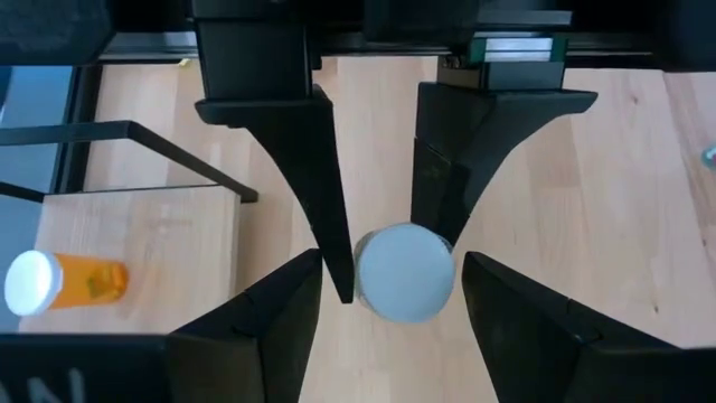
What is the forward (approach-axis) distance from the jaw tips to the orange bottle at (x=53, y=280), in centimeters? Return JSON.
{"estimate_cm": 12.3}
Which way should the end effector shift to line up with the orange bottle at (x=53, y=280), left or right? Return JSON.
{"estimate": "left"}
